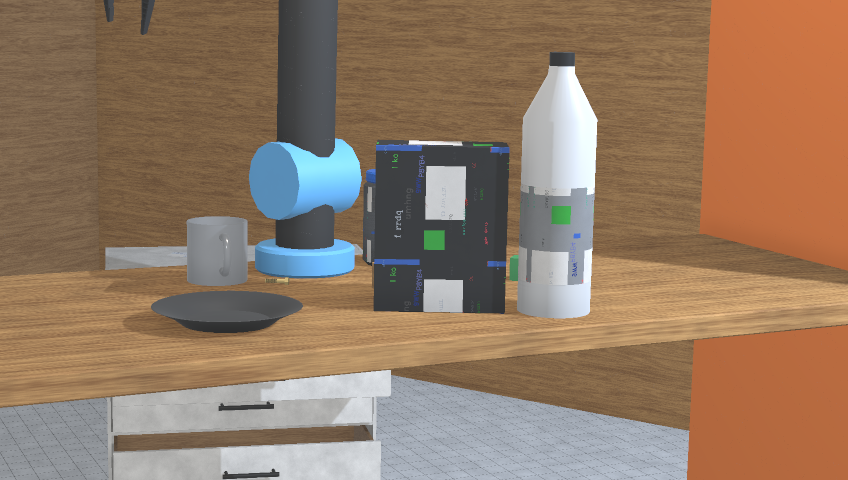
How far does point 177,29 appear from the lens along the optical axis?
528.9 cm

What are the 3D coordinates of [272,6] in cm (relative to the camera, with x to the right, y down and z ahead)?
(-52.0, -80.2, 504.1)

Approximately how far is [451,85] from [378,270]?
299.3cm

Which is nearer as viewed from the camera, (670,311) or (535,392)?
(670,311)

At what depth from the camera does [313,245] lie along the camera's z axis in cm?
196.8

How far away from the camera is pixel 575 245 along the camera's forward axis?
1727mm

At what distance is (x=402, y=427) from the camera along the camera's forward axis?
14.308 feet

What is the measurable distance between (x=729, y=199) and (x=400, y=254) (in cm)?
78.3

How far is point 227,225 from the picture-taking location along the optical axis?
1.878 meters

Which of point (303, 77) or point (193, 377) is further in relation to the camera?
point (303, 77)

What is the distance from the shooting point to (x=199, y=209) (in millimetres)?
5341

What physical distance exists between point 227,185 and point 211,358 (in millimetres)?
3785

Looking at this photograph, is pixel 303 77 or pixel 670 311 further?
pixel 303 77

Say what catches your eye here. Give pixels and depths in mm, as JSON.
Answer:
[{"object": "plate", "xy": [226, 310], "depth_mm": 1724}, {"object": "mug", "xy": [216, 251], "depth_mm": 1880}]

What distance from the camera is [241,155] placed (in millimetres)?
5200

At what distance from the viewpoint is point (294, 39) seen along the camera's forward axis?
6.305 feet

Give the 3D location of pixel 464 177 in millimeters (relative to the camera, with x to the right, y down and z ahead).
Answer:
(48, -74, 1728)

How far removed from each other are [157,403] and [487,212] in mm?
1607
